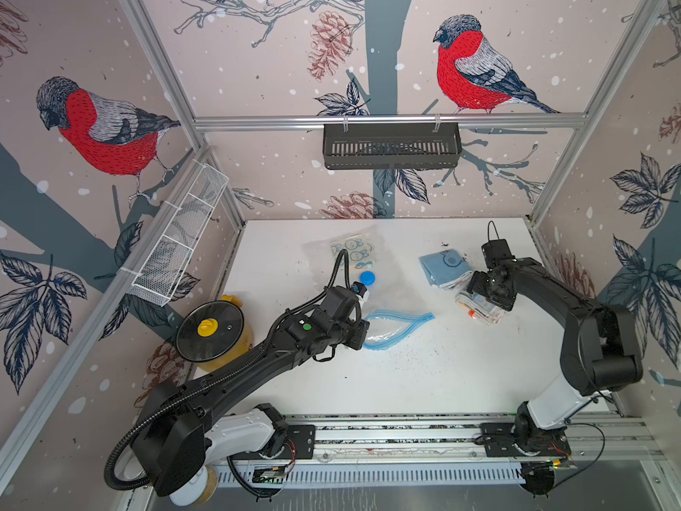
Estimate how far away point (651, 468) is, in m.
0.717
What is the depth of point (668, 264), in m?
0.675
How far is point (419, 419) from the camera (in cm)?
80.1
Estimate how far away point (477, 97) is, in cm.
92.1
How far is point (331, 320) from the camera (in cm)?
61.0
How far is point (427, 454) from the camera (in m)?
0.734
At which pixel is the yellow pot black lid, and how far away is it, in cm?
(210, 329), 79.1 cm
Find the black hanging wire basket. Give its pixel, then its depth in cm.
(346, 146), 95.4 cm
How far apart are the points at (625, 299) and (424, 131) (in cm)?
71.2
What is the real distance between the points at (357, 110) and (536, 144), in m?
0.599
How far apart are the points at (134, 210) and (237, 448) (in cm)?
59.4
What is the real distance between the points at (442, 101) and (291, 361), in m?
0.827
